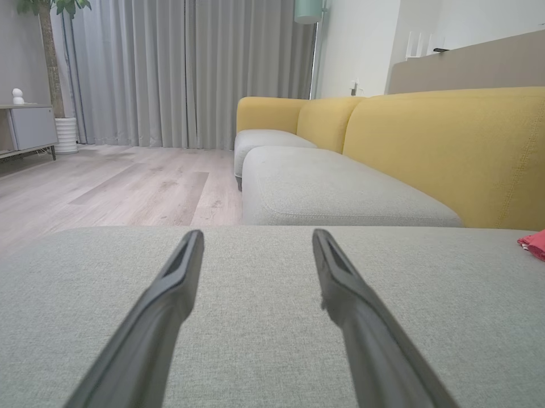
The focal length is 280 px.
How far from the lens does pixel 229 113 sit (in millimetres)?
3511

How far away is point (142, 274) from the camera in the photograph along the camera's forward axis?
0.310 m

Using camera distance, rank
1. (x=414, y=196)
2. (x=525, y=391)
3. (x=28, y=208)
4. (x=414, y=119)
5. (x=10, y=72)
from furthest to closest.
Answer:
(x=10, y=72)
(x=28, y=208)
(x=414, y=119)
(x=414, y=196)
(x=525, y=391)

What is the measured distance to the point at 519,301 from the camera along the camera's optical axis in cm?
30.9

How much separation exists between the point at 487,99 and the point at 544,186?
0.924ft

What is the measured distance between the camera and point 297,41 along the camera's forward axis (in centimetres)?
336.8

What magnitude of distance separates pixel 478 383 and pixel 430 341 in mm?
44

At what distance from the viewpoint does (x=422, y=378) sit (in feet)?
0.179

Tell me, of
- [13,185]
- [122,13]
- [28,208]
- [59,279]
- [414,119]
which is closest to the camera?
[59,279]

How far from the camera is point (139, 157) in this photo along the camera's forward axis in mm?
2773

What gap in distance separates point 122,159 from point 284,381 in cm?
293.1

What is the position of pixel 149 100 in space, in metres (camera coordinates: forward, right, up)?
(3.324, -1.498, 1.265)

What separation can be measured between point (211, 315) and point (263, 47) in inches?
143.77

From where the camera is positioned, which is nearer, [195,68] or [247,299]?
[247,299]

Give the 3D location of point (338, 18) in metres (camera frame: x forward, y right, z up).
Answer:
(2.680, 0.619, 1.747)

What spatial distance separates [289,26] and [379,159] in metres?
2.779

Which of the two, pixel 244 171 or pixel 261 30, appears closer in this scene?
pixel 244 171

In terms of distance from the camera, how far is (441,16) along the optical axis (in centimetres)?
171.7

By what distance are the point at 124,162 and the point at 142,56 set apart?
1487 millimetres

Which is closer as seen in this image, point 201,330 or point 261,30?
point 201,330

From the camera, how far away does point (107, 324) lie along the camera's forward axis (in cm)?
23.5

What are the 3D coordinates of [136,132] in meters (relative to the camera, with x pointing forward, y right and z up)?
(3.412, -1.711, 0.899)

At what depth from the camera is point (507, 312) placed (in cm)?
29.0
